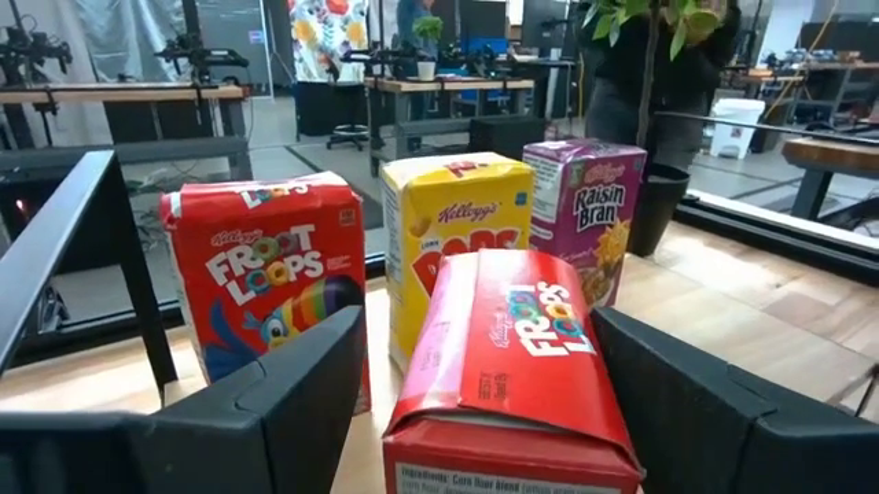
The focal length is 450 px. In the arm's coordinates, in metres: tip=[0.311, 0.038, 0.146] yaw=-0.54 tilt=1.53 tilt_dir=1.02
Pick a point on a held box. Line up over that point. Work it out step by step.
Held box: at (508, 342)
Spot straight below the gripper: (483, 328)
Offset right in the picture ≈ 0.002 m
Offset up in the picture ≈ -0.020 m
Picture right, in the arm's axes = (cos(yaw), sin(yaw)) = (cos(-0.54), sin(-0.54)) = (0.858, -0.514)
Picture up, in the arm's axes = (-sin(yaw), cos(yaw)) = (0.514, 0.858)
Move = offset right × picture right + offset up × picture up = 0.002 × (0.858, -0.514) + (-0.020) × (0.514, 0.858) = (-0.009, -0.018) m
New position = tip + move = (0.311, 0.038) + (-0.009, -0.018) = (0.302, 0.020) m
Length of the move = √((-0.009)² + (-0.018)²) = 0.02012 m
Lined up before moving (within 0.02 m)? 0.02012 ≥ 0.02, so no
